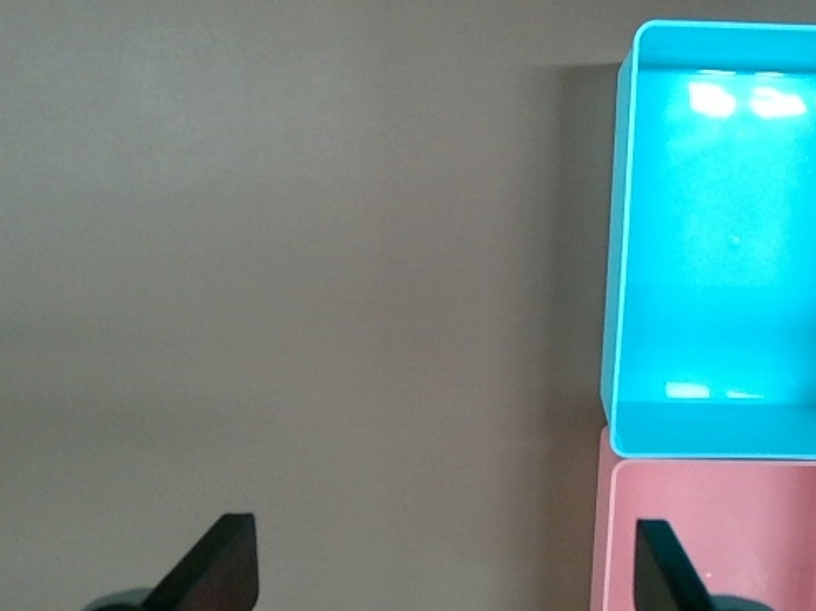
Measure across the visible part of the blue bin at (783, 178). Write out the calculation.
True span ≈ 31.9 cm
Opposite edges: (774, 457), (798, 26)
Apparent span = √((798 - 774)² + (457 - 26)²) = 432 px
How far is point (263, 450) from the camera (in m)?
0.598
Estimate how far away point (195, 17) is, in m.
0.531
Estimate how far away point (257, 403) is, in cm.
59.0
